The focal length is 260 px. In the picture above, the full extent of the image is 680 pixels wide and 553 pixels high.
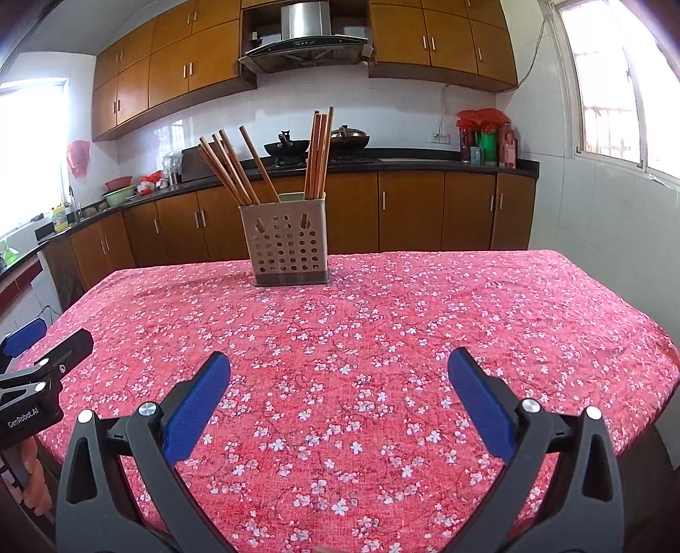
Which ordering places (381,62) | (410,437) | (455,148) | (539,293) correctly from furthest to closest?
(455,148) → (381,62) → (539,293) → (410,437)

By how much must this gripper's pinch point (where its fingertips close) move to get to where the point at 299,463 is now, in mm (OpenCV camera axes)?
(-33, 112, 39)

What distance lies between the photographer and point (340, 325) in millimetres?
332

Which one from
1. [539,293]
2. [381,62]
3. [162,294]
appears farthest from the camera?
[381,62]

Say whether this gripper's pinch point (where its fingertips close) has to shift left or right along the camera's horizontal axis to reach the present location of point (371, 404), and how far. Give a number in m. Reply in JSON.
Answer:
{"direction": "right", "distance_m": 0.028}

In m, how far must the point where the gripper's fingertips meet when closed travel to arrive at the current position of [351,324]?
0.206

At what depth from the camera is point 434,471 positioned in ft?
0.501

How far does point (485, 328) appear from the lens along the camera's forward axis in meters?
0.300

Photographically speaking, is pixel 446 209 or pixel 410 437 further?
pixel 446 209

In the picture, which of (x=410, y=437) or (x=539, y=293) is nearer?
(x=410, y=437)

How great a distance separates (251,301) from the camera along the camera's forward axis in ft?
1.283

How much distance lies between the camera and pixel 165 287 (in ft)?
1.452

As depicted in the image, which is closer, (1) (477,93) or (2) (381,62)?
(2) (381,62)

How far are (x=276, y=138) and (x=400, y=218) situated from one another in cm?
117.2

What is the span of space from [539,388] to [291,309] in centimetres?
33.6

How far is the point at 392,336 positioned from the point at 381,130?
1.937 m

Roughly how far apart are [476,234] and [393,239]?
58.7 cm

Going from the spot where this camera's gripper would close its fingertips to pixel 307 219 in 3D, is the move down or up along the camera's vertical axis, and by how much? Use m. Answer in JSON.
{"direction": "up", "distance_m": 0.122}

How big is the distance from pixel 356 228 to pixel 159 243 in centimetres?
143.2

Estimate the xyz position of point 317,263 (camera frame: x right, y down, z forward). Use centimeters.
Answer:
(-3.6, -2.2, 42.5)

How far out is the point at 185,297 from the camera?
410 mm

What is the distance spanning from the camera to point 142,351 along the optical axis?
0.913ft

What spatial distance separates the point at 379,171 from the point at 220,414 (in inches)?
57.44

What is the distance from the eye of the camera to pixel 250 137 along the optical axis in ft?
5.947

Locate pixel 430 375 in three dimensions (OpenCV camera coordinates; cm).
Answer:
(9.2, 10.1, 24.4)

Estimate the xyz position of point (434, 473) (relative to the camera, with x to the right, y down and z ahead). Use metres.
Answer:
(0.073, 0.152, 0.151)

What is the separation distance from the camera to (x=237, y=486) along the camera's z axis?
5.64 inches
